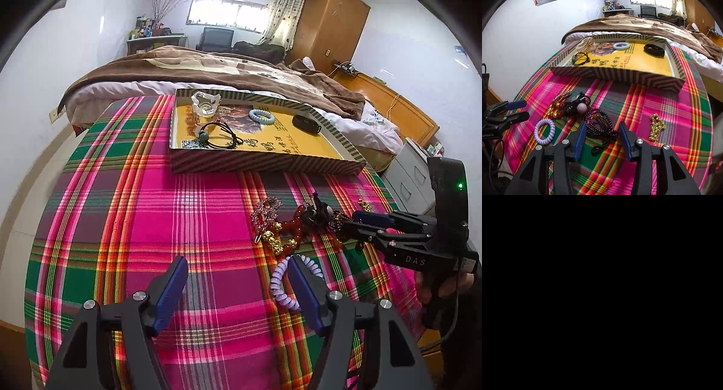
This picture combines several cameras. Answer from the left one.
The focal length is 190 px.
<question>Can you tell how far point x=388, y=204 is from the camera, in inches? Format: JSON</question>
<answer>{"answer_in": 10.8}</answer>
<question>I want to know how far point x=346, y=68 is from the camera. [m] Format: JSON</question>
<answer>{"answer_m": 1.324}</answer>
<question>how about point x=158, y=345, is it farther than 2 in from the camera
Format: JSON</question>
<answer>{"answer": true}</answer>
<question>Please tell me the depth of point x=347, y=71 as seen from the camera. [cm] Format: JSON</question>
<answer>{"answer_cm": 133.1}</answer>
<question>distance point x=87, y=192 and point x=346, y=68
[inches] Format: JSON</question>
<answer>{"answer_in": 92.9}</answer>
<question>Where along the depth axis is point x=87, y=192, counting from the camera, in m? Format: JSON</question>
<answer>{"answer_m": 0.158}</answer>
